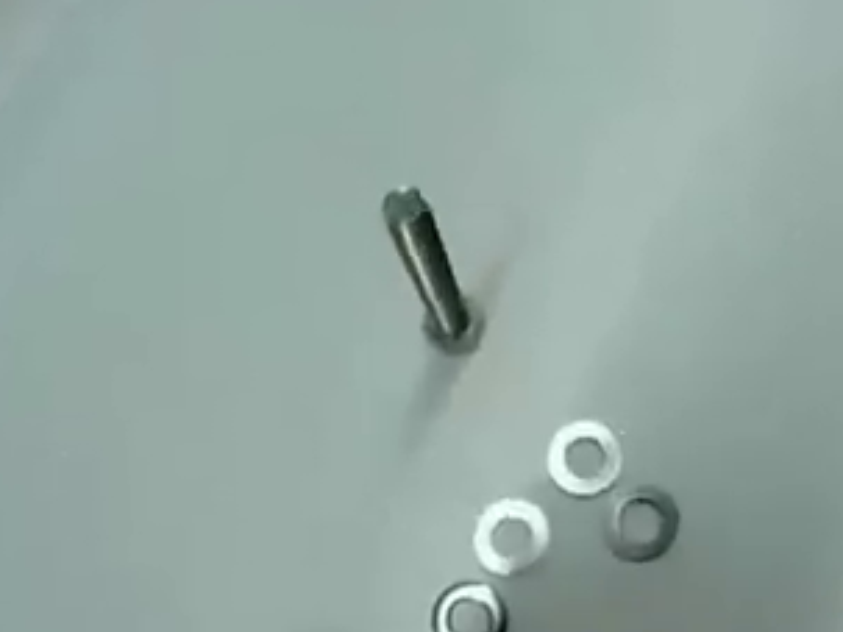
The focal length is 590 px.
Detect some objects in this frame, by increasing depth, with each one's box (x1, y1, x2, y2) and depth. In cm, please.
- silver metal washer: [607, 484, 679, 562], 14.8 cm
- silver metal washer: [473, 498, 551, 576], 15.2 cm
- silver metal washer: [548, 420, 623, 498], 15.6 cm
- silver metal bolt: [381, 187, 481, 351], 15.7 cm

